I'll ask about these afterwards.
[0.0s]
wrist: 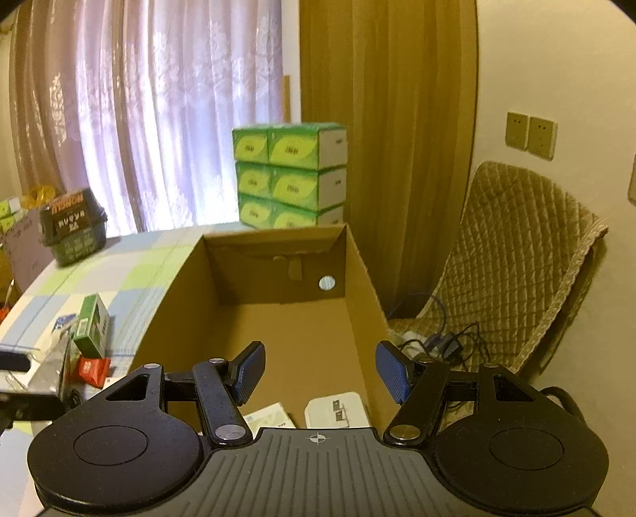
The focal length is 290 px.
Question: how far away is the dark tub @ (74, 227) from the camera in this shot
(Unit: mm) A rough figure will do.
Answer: The dark tub @ (74, 227) has a depth from the camera of 568 mm.

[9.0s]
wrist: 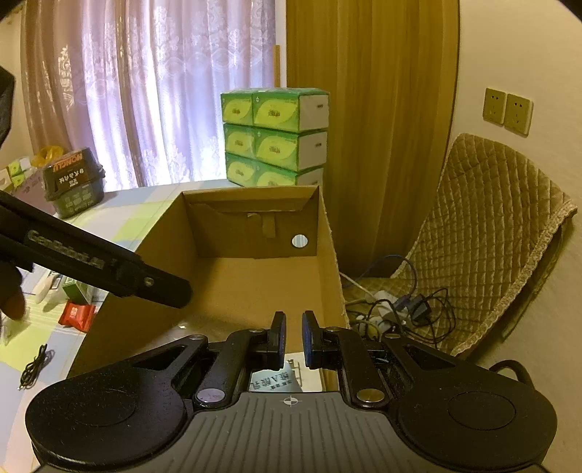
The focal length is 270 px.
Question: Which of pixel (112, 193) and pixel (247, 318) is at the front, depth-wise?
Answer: Of pixel (112, 193) and pixel (247, 318), nearest the camera position is pixel (247, 318).

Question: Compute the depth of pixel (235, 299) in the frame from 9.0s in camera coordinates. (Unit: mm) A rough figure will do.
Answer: Pixel (235, 299) in the frame from 9.0s sits 388 mm from the camera.

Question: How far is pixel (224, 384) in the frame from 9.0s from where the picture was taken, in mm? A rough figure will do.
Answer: Pixel (224, 384) in the frame from 9.0s lies at roughly 61 mm from the camera.

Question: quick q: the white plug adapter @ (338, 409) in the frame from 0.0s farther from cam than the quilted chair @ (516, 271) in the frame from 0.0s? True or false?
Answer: false

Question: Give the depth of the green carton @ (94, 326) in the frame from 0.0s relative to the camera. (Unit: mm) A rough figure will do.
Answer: In camera coordinates, the green carton @ (94, 326) in the frame from 0.0s has a depth of 361 mm.

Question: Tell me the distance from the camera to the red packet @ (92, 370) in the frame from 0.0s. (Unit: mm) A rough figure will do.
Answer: Seen from the camera, the red packet @ (92, 370) in the frame from 0.0s lies at a depth of 323 mm.

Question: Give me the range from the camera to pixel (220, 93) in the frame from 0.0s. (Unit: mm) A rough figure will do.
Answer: Measured from the camera, pixel (220, 93) in the frame from 0.0s is 1255 mm away.

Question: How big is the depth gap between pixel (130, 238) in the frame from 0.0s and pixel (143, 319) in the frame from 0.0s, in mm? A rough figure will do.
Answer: Pixel (130, 238) in the frame from 0.0s is farther from the camera than pixel (143, 319) in the frame from 0.0s by 271 mm.

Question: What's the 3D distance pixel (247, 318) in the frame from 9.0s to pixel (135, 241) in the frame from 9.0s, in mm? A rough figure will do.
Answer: Pixel (247, 318) in the frame from 9.0s and pixel (135, 241) in the frame from 9.0s sit about 331 mm from each other.

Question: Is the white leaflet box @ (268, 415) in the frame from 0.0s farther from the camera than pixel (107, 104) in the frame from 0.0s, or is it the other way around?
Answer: For the white leaflet box @ (268, 415) in the frame from 0.0s versus pixel (107, 104) in the frame from 0.0s, the deeper object is pixel (107, 104) in the frame from 0.0s.

